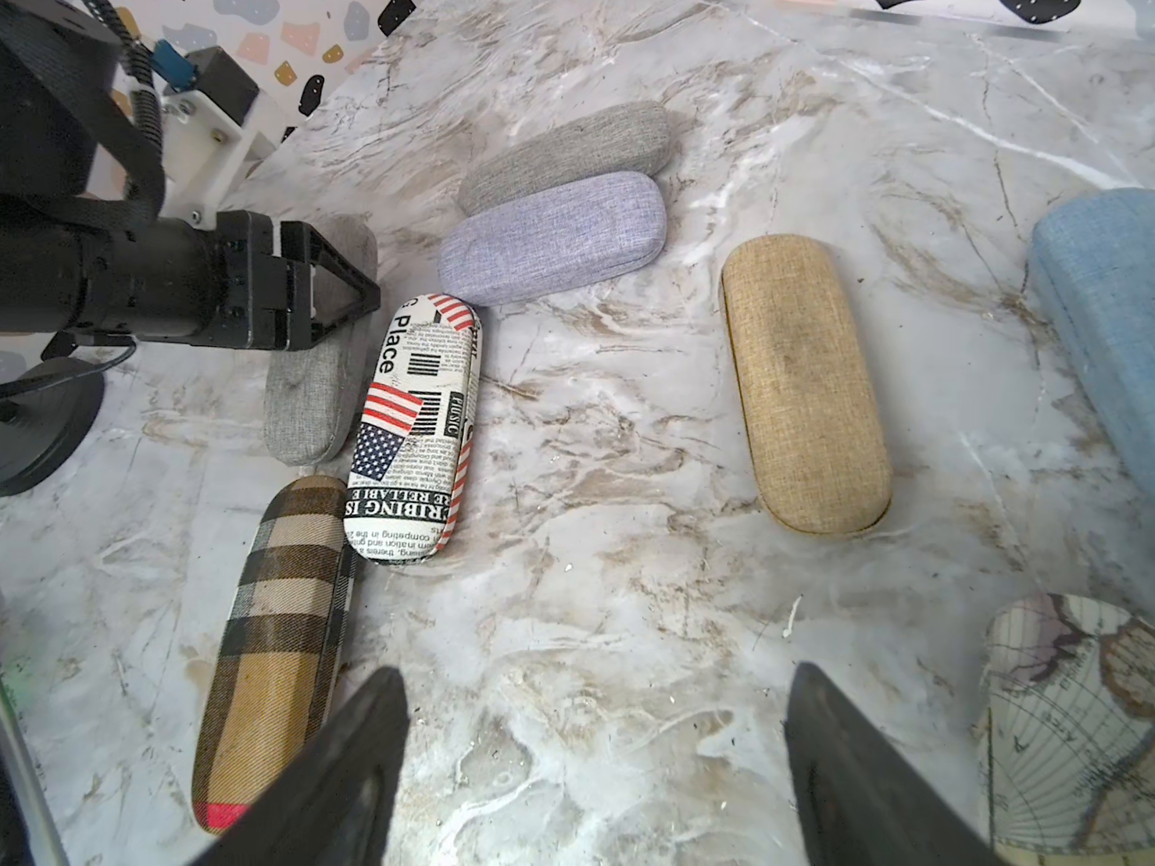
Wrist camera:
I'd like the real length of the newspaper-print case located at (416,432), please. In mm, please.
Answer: ~156 millimetres
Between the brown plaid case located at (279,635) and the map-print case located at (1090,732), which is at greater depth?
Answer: the brown plaid case
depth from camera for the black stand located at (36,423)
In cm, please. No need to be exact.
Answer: ~42 centimetres
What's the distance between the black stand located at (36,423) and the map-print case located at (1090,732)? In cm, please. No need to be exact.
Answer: ~67 centimetres
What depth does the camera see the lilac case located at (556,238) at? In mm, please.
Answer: ~341 millimetres
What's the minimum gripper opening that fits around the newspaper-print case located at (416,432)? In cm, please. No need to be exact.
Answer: ~7 centimetres
